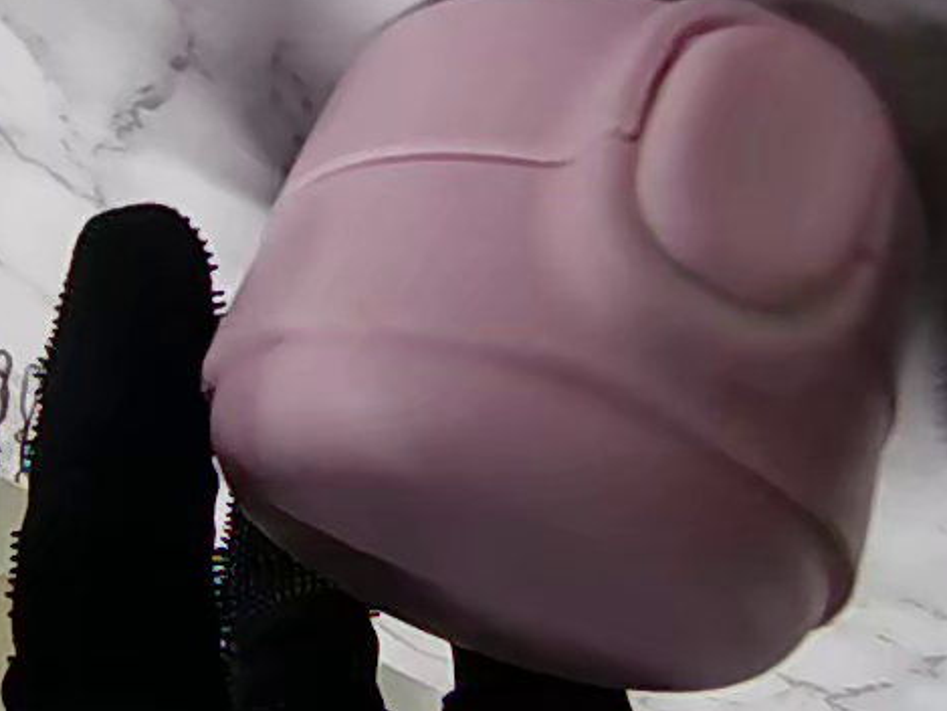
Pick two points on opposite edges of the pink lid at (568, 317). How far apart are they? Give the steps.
True size ~ 4.9 cm
Endpoints: (264, 246), (891, 394)
Apparent size = sqrt((891 - 264)**2 + (394 - 246)**2) = 644 px
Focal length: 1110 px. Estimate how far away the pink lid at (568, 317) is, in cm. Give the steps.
Depth = focal length * true size / apparent size = 1110 * 4.9 / 644 = 8.4 cm
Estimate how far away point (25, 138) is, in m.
0.17
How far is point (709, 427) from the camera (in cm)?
7.8
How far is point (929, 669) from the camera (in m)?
0.20
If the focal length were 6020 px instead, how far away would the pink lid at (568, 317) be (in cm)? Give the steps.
Depth = focal length * true size / apparent size = 6020 * 4.9 / 644 = 45.8 cm
